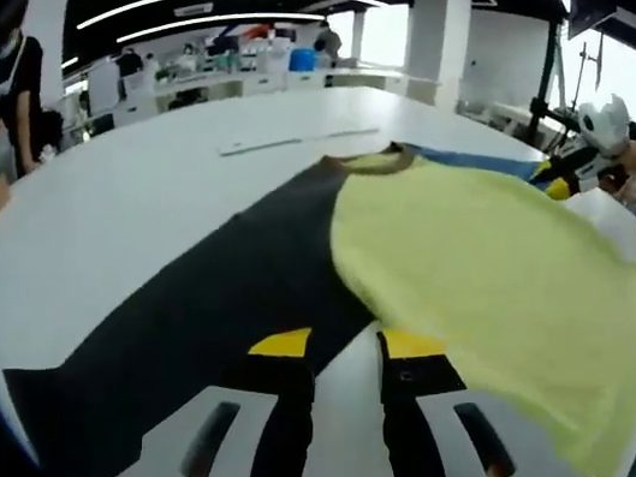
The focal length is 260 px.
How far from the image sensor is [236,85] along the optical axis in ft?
6.498

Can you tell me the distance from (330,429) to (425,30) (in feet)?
15.732

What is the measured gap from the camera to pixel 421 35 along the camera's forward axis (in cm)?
300.4

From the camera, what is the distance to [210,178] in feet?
0.936

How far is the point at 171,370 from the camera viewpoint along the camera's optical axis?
0.112 m

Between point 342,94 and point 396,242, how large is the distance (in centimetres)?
78.6

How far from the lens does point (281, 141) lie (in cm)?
37.9

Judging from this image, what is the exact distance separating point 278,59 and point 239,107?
1826 millimetres

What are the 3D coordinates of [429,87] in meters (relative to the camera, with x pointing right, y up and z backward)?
(1.621, 2.256, -3.056)

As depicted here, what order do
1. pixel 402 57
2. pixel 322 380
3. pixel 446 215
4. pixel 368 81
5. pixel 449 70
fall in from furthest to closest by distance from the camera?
pixel 402 57 > pixel 449 70 > pixel 368 81 > pixel 446 215 > pixel 322 380

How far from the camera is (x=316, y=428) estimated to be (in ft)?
0.317

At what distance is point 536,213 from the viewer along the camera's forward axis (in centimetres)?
23.0

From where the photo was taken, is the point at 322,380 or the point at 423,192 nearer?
the point at 322,380

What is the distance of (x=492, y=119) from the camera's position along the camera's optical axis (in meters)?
1.921

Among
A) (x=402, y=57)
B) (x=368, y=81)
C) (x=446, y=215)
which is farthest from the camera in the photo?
(x=402, y=57)

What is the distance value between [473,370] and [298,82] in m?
2.448

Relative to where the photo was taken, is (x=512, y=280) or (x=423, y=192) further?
(x=423, y=192)

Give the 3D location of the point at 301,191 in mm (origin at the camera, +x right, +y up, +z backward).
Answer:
(-17, 47, -253)

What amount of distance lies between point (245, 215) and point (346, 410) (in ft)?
0.577

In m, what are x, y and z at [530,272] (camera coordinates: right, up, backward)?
(0.179, -0.032, -0.161)

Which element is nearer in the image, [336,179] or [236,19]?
[336,179]

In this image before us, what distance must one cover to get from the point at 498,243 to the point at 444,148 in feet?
0.857

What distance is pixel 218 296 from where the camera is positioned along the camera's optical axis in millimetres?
155
